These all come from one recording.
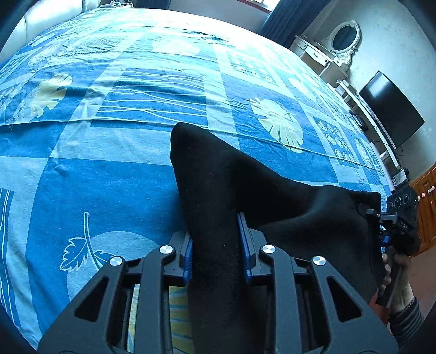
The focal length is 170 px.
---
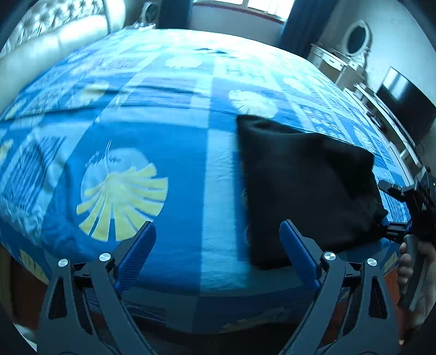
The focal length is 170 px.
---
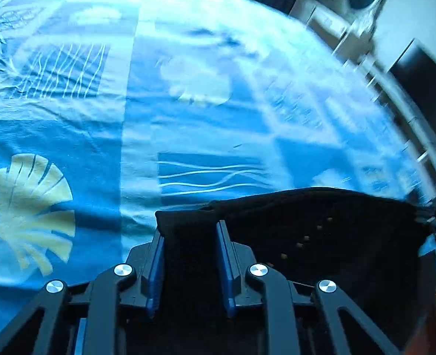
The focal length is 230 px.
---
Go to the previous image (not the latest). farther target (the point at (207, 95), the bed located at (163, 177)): point at (207, 95)
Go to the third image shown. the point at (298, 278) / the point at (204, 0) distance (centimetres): 95
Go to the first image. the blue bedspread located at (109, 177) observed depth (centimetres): 13
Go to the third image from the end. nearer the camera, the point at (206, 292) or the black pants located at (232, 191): point at (206, 292)
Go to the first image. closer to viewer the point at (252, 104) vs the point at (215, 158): point at (215, 158)
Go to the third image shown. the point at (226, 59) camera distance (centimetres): 44
